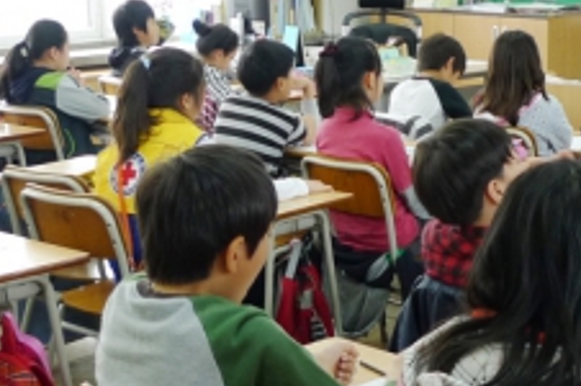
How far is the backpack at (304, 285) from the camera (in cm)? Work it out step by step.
Edge pixels: (293, 241), (317, 340)
Actual span ≈ 31.7 cm
Span in the image = √((317 - 293)² + (340 - 241)²) = 102 px
Focal length ≈ 1310 px
Distance = focal length × actual span / span in the image = 1310 × 31.7 / 102 = 407.1 cm
